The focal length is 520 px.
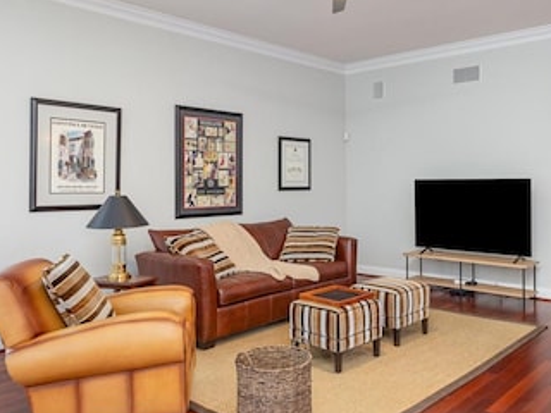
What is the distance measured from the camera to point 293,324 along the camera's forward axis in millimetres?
3777

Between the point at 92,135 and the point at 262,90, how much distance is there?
2.12 metres

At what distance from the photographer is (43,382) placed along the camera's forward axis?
2754mm

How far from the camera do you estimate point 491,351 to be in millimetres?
3801

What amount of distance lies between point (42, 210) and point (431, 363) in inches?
129

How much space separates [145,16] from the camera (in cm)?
507

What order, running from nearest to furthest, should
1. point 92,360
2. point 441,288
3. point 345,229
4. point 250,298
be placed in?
point 92,360 → point 250,298 → point 441,288 → point 345,229

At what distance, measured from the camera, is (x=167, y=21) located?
522cm

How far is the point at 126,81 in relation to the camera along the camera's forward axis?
16.4ft

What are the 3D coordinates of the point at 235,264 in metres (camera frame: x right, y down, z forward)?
(-0.34, 0.52, 4.87)

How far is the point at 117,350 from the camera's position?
2739 millimetres

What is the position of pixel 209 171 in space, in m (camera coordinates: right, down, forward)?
(-0.67, -0.38, 5.65)

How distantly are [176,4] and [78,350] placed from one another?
329 cm

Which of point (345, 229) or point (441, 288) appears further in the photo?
point (345, 229)

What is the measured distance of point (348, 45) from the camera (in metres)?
6.10

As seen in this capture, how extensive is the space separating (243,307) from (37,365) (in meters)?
1.89

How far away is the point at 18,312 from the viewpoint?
2.76 metres

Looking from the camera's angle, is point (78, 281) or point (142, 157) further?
point (142, 157)

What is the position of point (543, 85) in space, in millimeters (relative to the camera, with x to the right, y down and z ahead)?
(2879, -1303, 5251)

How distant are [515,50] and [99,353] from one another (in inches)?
199

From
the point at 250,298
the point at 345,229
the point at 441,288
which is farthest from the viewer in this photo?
the point at 345,229

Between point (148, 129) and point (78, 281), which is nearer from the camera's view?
point (78, 281)

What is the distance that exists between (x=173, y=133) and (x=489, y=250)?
351 centimetres
